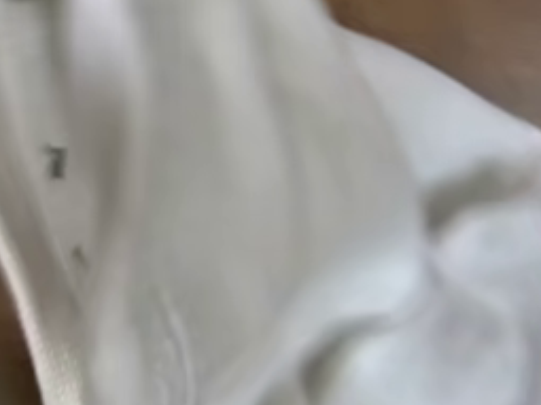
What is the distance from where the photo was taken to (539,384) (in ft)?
0.77

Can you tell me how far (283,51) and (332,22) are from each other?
0.068 feet

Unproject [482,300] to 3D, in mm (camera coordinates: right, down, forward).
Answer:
(62, 29, 227)

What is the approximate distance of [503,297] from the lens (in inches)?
9.05

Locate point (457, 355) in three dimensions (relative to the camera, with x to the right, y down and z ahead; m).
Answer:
(0.054, 0.046, 0.225)

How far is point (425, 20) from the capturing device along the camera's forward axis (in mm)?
223

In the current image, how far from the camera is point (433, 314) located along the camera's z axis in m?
0.22

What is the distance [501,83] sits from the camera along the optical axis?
9.26 inches

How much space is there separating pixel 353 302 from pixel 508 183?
64 millimetres

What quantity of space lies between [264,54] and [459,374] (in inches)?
4.45

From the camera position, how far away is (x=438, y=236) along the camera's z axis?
221mm

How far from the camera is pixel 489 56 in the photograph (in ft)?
0.76

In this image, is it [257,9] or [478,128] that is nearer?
[257,9]

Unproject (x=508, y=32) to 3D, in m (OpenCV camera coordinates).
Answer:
(0.072, -0.053, 0.233)

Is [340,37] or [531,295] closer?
[340,37]

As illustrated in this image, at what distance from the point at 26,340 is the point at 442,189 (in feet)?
0.44

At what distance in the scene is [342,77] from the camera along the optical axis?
0.21 m

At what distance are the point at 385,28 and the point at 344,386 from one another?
0.11 meters

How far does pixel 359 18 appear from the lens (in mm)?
216
